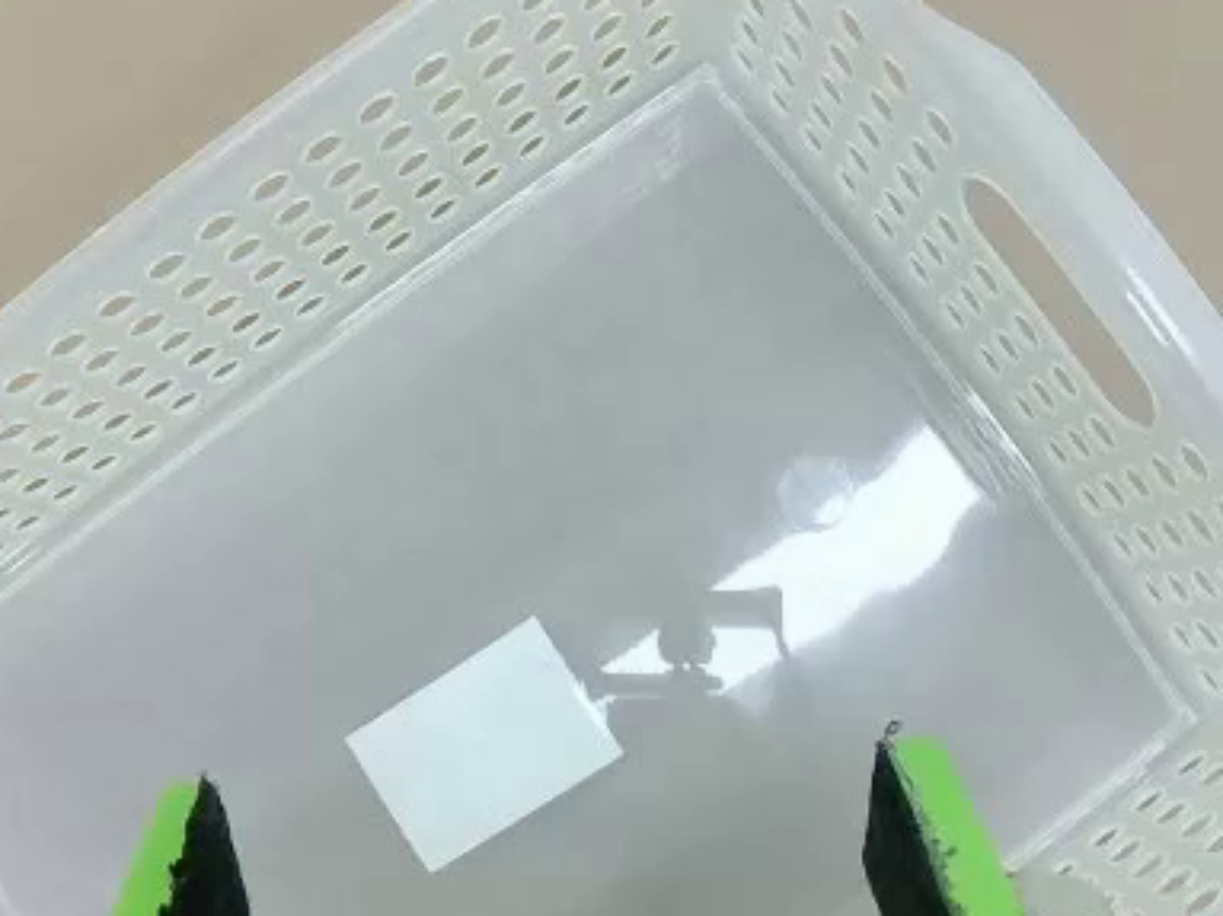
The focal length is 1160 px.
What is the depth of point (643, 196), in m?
0.253
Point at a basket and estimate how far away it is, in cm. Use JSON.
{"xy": [448, 129], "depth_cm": 22.1}
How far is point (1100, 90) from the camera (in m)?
0.241
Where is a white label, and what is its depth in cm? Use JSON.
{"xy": [480, 745], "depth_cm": 24.3}
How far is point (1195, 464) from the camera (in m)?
0.174
